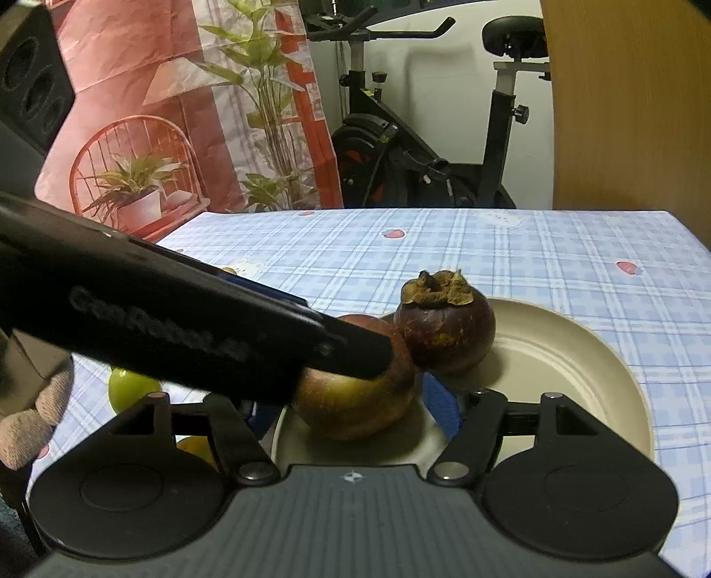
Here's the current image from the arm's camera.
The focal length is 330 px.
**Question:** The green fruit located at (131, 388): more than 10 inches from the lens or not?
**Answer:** no

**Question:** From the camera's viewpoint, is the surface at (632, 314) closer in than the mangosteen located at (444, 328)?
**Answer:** no

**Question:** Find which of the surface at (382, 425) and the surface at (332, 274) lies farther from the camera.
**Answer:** the surface at (332, 274)

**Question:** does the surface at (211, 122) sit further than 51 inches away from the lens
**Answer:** no

